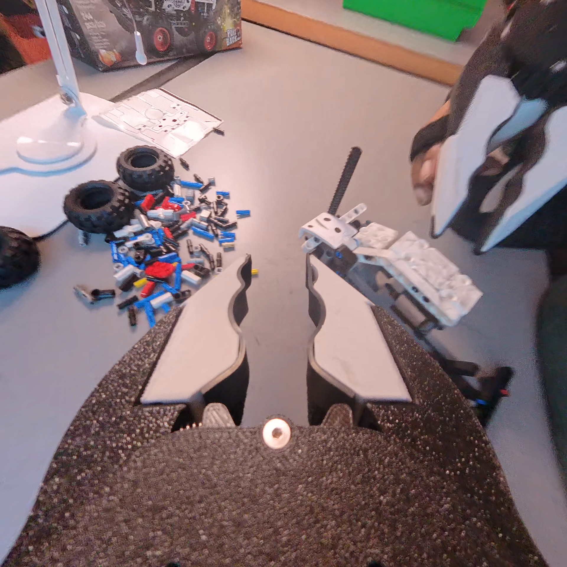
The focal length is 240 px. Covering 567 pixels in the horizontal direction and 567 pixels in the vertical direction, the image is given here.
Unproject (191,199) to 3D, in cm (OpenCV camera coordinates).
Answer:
(-10.1, -9.2, 26.1)

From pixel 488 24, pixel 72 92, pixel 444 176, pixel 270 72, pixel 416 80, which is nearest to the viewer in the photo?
pixel 444 176

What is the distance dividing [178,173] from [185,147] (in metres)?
0.048

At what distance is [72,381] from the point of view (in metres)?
0.169

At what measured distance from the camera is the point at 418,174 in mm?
197

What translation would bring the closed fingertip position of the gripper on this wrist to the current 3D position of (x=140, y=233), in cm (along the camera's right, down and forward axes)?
(-13.8, -3.4, 7.7)

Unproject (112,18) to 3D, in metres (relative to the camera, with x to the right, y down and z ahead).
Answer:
(-0.241, -0.372, 0.335)

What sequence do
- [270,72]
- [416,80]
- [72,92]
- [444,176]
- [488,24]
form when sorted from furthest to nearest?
[488,24] > [416,80] > [270,72] > [72,92] > [444,176]

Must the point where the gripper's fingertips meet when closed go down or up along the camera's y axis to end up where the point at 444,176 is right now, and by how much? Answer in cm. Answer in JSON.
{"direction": "up", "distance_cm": 5.6}

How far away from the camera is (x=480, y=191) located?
0.988 feet

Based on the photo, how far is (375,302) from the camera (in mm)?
185

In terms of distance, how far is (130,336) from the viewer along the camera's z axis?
0.618ft

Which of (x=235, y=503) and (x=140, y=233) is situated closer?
(x=235, y=503)

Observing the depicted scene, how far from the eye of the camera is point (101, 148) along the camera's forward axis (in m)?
0.282

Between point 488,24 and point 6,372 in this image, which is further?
point 488,24

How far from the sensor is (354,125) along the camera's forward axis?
14.89 inches

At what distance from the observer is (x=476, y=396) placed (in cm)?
18.5

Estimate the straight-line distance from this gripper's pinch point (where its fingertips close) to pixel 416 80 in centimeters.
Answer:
58.5

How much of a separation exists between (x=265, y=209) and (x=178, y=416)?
0.242 m

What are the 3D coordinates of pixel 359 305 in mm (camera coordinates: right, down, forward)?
(31, 9, 96)

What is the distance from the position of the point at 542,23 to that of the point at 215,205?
267 millimetres

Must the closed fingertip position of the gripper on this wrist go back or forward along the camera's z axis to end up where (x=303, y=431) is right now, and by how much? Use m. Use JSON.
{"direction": "back", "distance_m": 0.100}

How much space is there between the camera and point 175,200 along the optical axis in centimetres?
25.6

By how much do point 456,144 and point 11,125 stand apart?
1.512 feet

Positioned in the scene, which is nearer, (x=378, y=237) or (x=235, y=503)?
(x=235, y=503)

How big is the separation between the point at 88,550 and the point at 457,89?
0.251m
